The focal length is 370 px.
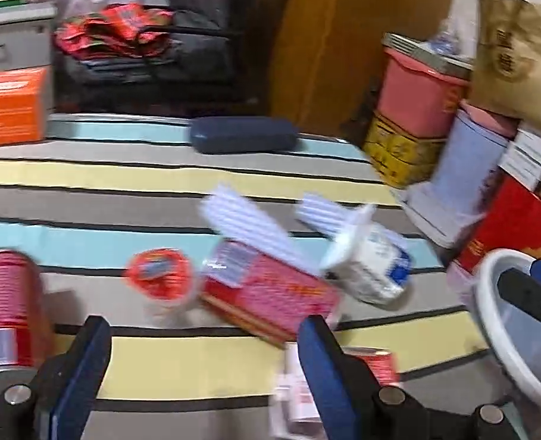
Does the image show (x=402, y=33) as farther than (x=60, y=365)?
Yes

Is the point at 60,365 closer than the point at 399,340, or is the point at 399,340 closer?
the point at 60,365

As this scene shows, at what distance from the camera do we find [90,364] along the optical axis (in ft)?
0.278

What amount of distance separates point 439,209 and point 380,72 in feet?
1.407

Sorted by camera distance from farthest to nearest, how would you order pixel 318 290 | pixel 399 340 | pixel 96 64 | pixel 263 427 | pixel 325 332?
pixel 96 64 > pixel 399 340 > pixel 318 290 > pixel 263 427 > pixel 325 332

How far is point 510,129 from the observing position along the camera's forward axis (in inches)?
31.58

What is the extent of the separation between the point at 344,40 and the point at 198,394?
0.916 meters

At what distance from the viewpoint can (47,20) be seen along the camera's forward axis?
714 millimetres

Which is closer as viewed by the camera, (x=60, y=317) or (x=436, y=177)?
(x=60, y=317)

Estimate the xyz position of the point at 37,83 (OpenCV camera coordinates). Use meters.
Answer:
(-0.249, -0.156, 0.323)

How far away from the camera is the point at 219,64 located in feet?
2.877

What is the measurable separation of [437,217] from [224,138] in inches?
29.17

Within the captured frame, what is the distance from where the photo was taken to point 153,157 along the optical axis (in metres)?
0.377

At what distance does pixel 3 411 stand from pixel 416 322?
0.971ft

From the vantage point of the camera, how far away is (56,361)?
7.7 cm

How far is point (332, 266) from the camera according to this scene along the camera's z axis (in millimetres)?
266

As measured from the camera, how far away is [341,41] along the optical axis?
86.7 cm

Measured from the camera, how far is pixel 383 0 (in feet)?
2.750

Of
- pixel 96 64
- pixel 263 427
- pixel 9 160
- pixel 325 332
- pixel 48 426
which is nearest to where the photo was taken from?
pixel 48 426

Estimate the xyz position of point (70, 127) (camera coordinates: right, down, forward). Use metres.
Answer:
(-0.239, -0.117, 0.389)

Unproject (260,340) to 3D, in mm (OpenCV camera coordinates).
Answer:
(-5, 80, 235)

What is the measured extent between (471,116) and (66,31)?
103.3 centimetres

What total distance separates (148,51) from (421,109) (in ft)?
2.338
